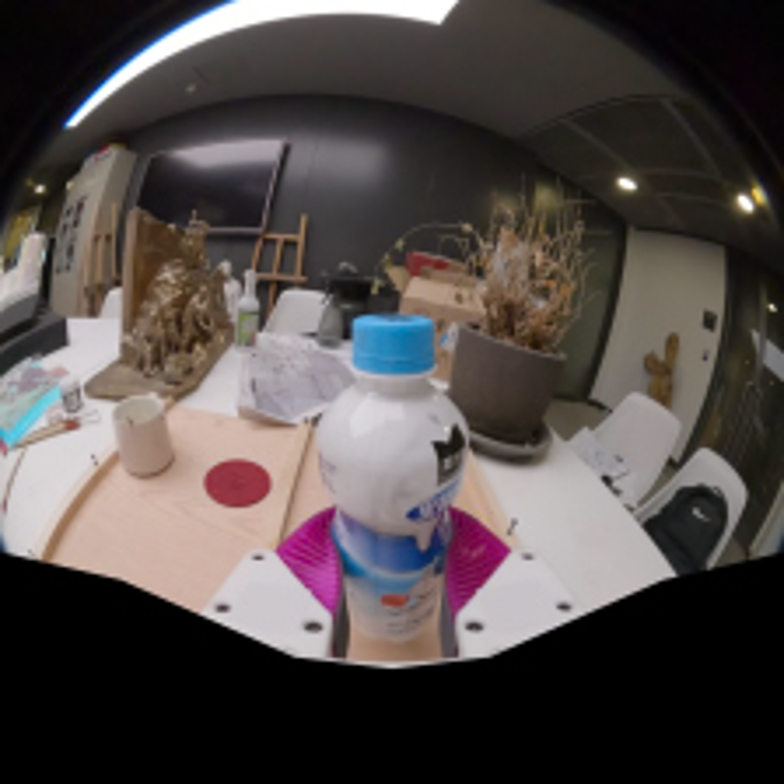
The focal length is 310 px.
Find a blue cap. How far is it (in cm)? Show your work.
Pixel: (393, 344)
Opposite edges: (355, 344), (432, 344)
Apparent size = 432 - 355 = 77 px
Real size ≈ 2.3 cm
Distance from the camera = focal length × real size / apparent size = 310 × 2.3 / 77 = 9.3 cm
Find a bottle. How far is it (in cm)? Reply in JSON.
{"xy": [393, 491], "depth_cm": 8.8}
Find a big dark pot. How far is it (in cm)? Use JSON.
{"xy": [505, 386], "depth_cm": 49.6}
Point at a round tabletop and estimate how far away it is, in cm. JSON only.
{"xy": [239, 484], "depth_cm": 33.1}
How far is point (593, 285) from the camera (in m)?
3.045
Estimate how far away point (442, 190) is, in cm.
225.6
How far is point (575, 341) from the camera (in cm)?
329.2
